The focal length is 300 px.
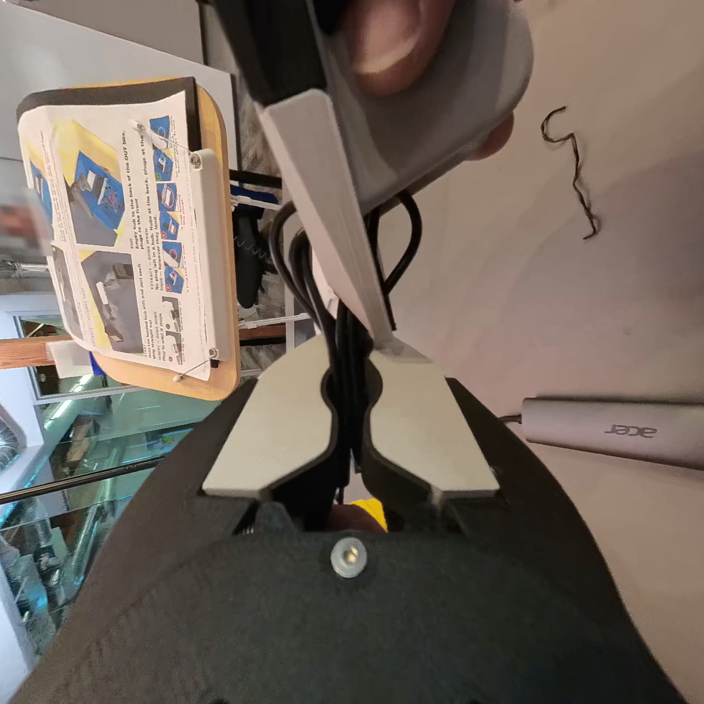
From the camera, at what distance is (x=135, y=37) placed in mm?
3673

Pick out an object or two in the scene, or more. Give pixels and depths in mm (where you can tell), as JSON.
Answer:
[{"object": "bundled black usb cable", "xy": [343, 335]}, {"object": "wooden board", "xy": [228, 279], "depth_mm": 325}]

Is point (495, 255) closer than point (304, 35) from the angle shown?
No

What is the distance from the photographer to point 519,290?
201 mm

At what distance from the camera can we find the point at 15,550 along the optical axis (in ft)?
10.205

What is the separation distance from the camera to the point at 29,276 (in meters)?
3.269

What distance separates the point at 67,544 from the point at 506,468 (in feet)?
21.527

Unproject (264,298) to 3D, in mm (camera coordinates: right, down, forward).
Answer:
(-1107, -680, 3738)

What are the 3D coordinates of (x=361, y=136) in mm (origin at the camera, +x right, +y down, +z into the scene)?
(2, -50, 69)

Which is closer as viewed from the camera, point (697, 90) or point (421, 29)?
point (421, 29)

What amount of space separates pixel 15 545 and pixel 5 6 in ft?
17.739

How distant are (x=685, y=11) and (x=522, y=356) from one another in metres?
0.169

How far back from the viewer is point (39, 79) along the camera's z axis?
3018 millimetres

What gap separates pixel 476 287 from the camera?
0.230 metres

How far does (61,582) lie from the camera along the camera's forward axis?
3891 millimetres

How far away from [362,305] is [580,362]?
15.9 cm

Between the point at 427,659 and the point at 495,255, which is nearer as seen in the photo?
the point at 427,659

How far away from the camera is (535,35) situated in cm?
17.6
